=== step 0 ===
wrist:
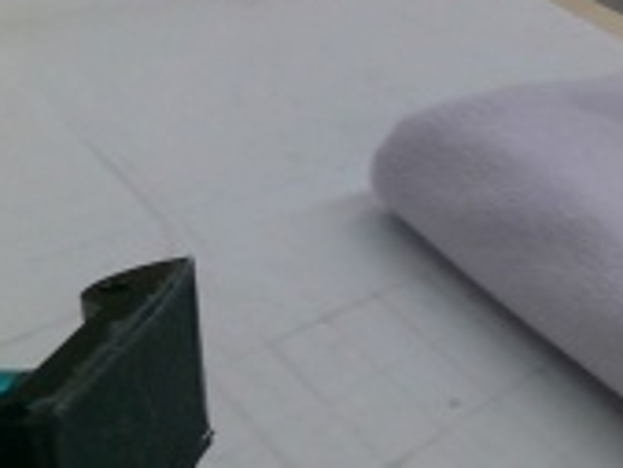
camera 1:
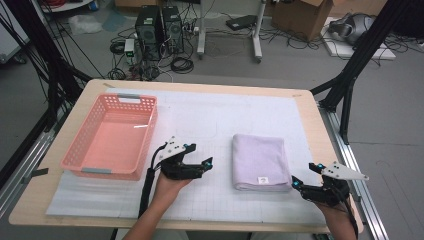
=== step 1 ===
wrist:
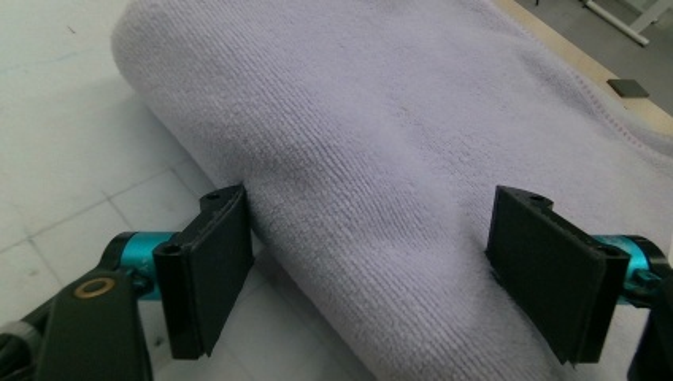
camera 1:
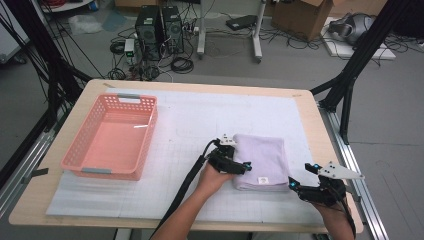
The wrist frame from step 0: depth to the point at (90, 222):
24.3 centimetres.
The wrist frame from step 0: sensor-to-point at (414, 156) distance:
24.5 centimetres.
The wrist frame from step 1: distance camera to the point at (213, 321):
6.8 centimetres.
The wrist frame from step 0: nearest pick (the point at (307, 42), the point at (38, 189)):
The point at (38, 189).
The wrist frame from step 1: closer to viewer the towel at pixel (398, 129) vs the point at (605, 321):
The point at (605, 321).
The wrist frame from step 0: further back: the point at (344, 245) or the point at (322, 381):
The point at (344, 245).
